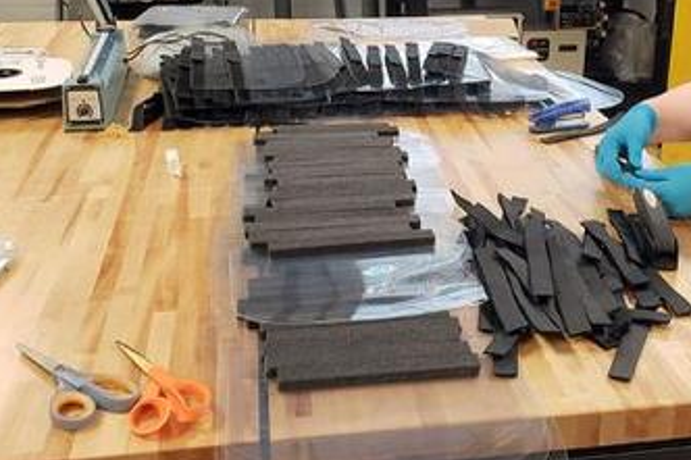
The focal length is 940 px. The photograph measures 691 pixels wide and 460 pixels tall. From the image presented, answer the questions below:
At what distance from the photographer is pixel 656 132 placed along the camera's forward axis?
1.51 meters

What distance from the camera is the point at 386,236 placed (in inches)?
46.1

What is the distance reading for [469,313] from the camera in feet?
3.42

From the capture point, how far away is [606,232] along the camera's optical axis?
1.21 meters

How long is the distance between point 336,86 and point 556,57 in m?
2.80

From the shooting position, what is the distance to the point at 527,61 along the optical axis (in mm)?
2025

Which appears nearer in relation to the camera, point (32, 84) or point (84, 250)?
point (84, 250)

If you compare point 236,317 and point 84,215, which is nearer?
point 236,317

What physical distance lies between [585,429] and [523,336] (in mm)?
138

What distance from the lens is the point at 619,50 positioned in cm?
446

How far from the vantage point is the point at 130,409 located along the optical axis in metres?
0.91

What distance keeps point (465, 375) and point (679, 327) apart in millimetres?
260

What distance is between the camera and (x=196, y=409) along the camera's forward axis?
2.96ft

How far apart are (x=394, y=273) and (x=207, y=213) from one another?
35 cm

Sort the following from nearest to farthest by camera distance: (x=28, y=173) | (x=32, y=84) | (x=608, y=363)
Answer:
(x=608, y=363) < (x=28, y=173) < (x=32, y=84)

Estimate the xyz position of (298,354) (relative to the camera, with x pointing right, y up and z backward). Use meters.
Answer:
(-0.05, -0.12, -0.95)

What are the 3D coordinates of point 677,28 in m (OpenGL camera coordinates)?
(1.13, 0.69, -3.10)

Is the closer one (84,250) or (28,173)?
(84,250)

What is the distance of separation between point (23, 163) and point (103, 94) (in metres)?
0.23

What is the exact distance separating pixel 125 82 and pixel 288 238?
0.92 m

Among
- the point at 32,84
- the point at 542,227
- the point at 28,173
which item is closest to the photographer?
the point at 542,227

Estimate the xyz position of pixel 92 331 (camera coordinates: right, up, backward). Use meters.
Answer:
(-0.27, -0.11, -1.05)

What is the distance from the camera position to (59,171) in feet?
4.94
